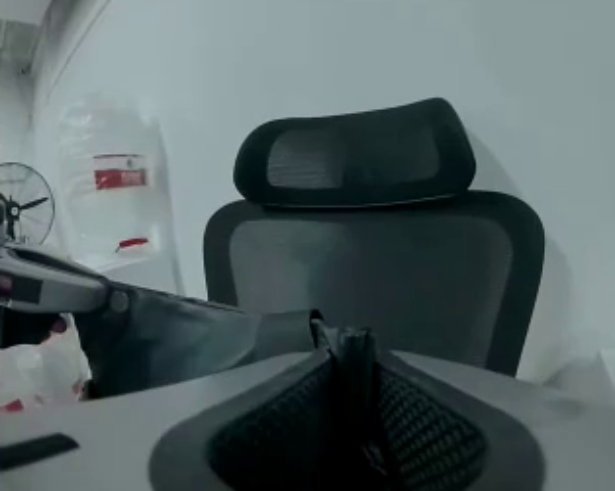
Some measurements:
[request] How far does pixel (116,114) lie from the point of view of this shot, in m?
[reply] In camera coordinates, pixel (116,114) has a depth of 0.831 m.
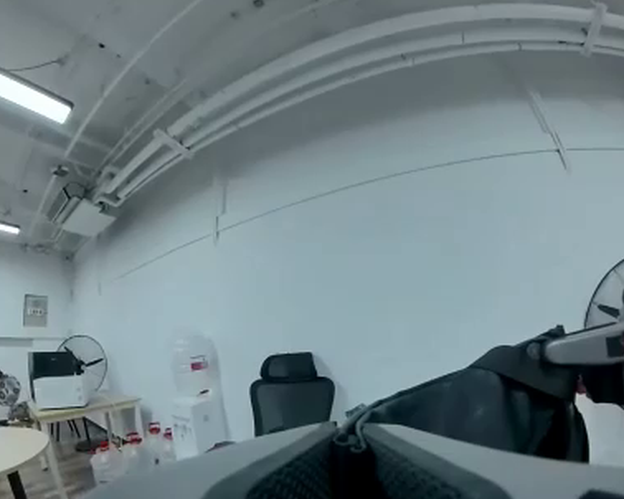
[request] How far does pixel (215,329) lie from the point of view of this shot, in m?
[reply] In camera coordinates, pixel (215,329) has a depth of 1.866 m.
